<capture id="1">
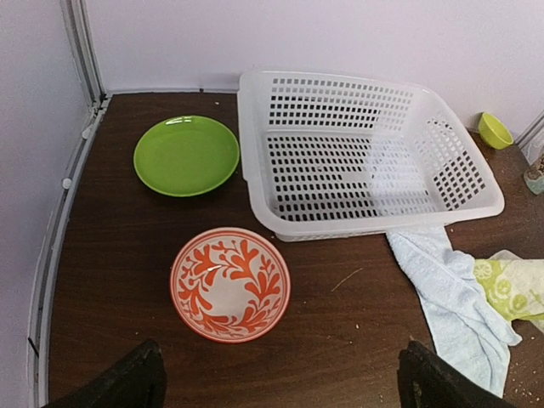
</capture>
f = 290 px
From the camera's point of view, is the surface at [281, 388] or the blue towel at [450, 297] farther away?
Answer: My answer is the blue towel at [450, 297].
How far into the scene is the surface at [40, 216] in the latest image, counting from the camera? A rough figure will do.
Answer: 320 mm or so.
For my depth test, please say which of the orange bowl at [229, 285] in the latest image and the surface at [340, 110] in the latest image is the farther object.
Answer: The surface at [340, 110] in the latest image is further away.
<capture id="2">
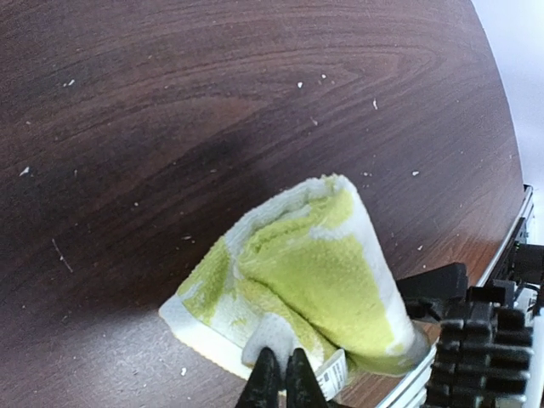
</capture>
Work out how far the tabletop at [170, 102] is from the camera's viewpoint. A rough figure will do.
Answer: 130 mm from the camera.
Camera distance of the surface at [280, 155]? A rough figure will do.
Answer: It's 160 mm away.
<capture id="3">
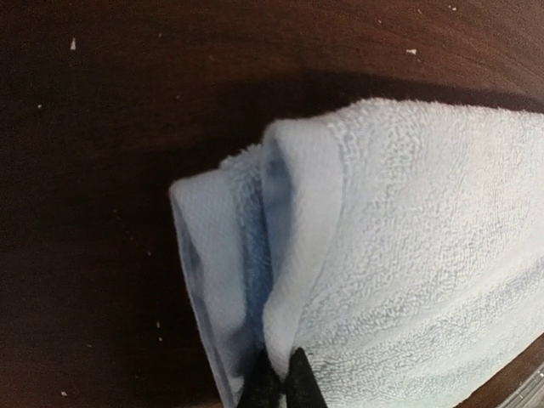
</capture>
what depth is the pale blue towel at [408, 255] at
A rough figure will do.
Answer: Roughly 91 mm.
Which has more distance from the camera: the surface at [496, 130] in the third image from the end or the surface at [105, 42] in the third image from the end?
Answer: My answer is the surface at [496, 130] in the third image from the end.
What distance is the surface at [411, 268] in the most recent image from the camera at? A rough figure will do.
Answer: 92 mm.
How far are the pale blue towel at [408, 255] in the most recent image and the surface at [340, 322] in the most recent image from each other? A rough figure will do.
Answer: Estimated: 32 mm.
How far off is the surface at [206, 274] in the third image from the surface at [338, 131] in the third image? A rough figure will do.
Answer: I'd say 51 mm.
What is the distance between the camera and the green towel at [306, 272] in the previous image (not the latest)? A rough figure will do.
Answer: 102 mm.
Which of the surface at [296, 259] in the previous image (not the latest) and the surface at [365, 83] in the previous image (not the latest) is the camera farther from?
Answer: The farther one is the surface at [365, 83] in the previous image (not the latest).
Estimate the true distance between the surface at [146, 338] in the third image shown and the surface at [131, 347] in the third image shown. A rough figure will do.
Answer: Best guess: 7 mm.
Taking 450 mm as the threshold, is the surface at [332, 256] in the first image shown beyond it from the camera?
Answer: No
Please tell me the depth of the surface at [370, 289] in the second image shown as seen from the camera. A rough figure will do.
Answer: About 107 mm.
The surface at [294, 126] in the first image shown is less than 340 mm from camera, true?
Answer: No
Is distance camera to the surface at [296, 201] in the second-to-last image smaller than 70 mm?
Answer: No
